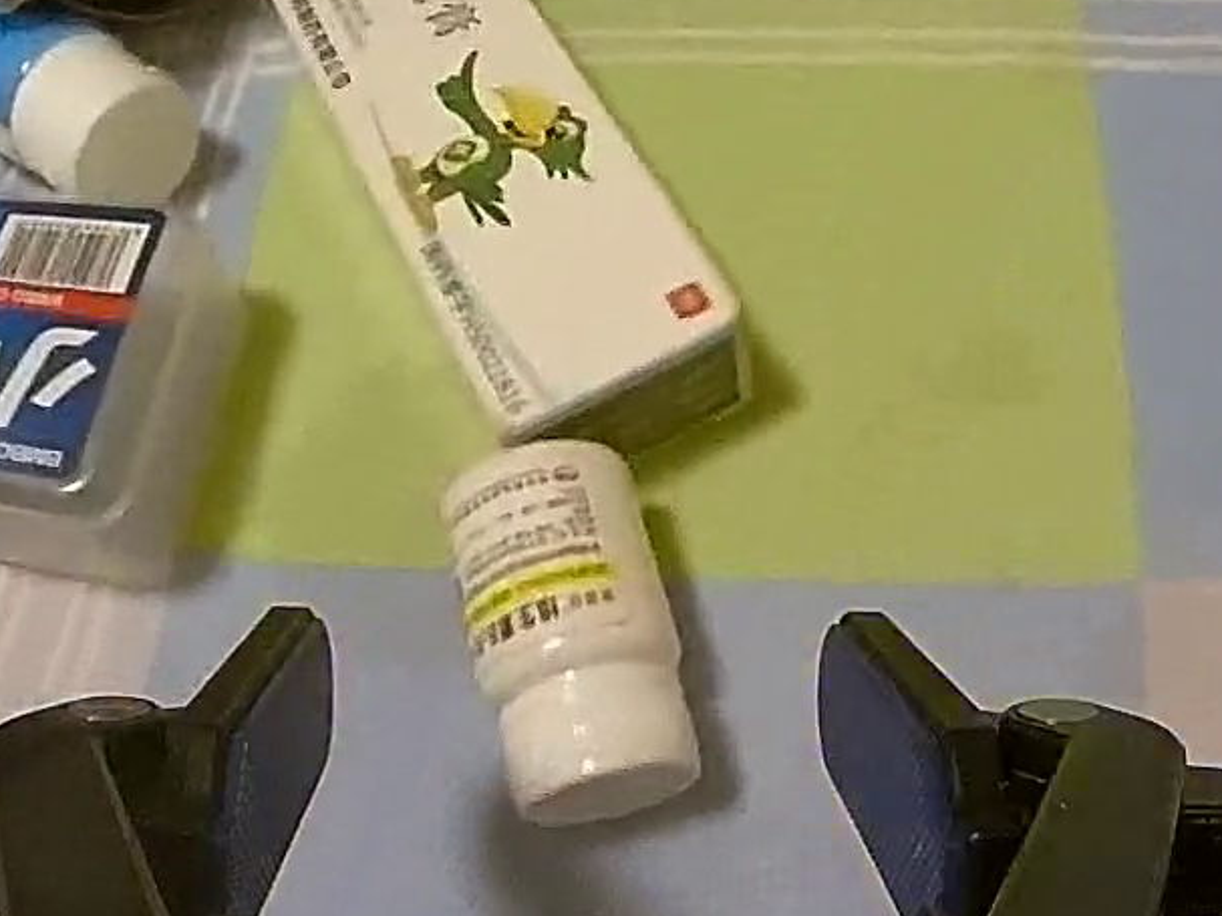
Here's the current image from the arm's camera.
Question: If I put my fingers on the right side of the small white pill bottle @ (568, 621), from the camera's view, are they between the small white pill bottle @ (568, 621) and the blue toothpaste tube @ (43, 85)?
Answer: No

Question: Trimming one side off the image so that the blue toothpaste tube @ (43, 85) is cut out, which side goes, the right or left?
Answer: Left

